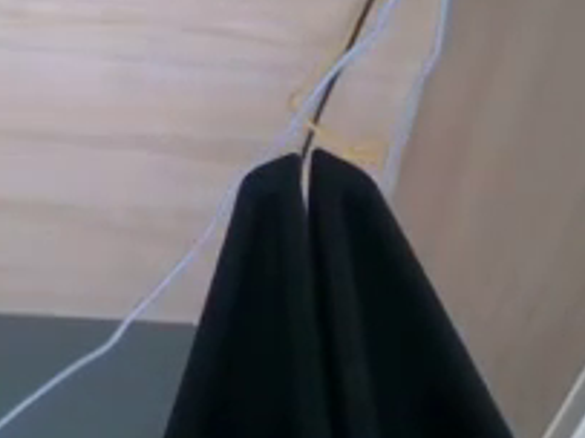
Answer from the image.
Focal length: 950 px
What's the distance from my viewpoint to the point at [540, 203]? Answer: The depth of the point at [540, 203] is 644 millimeters.
Depth to the point at [499, 350], please. Answer: From the lens, the point at [499, 350] is about 701 millimeters away.
How far do you reckon the point at [283, 1] is from the point at [119, 289]? Answer: The distance separating the point at [283, 1] and the point at [119, 289] is roughly 473 millimeters.
distance the point at [240, 4] and the point at [511, 99] Answer: The point at [511, 99] lies at a distance from the point at [240, 4] of about 320 millimeters.
